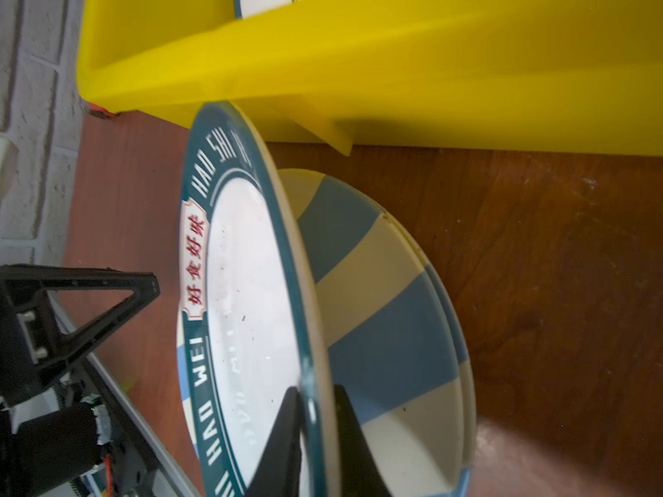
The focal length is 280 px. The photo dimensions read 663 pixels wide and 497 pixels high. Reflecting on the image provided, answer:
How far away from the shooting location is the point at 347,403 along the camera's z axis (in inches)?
3.27

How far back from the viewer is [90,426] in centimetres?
27.4

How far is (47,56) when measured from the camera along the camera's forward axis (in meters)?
0.39

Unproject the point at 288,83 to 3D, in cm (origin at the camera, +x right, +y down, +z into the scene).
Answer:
(-1.2, -4.1, 7.3)

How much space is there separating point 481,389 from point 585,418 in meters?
0.03

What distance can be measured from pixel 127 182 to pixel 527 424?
38.8cm

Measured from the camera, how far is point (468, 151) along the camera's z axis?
0.13 metres

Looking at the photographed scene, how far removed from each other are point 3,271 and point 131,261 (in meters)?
0.14

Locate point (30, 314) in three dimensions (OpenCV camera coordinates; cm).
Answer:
(-18.7, 3.8, 16.2)

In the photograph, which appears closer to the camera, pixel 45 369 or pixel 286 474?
pixel 286 474

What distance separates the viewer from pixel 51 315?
17.5cm

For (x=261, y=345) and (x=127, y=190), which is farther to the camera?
(x=127, y=190)

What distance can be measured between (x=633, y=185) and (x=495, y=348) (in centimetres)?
7.3

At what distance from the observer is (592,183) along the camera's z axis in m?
0.11

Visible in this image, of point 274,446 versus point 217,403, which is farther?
point 217,403

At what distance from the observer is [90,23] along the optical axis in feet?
0.40

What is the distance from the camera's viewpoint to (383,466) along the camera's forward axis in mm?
112

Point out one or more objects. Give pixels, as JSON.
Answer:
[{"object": "blue-white striped plate", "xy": [386, 336]}]
